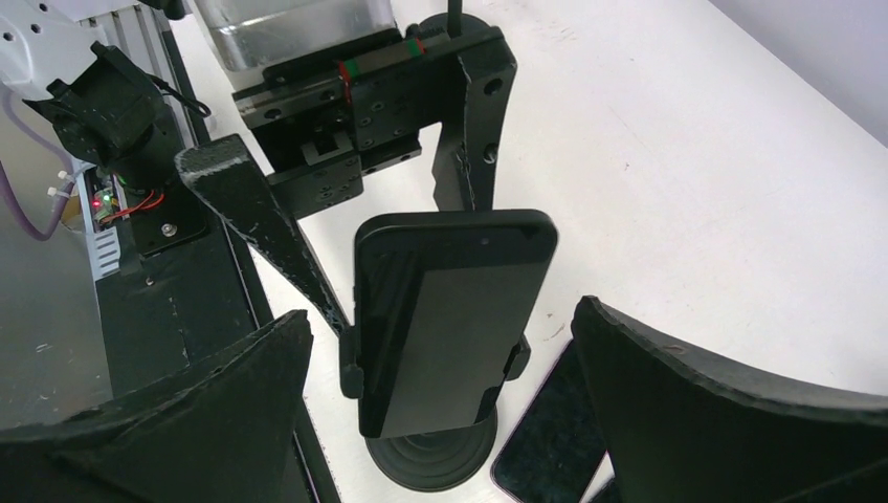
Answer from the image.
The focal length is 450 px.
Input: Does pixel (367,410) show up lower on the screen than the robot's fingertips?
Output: yes
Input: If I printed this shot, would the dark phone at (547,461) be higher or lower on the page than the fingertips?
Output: lower
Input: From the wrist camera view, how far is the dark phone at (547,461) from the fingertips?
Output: 273mm
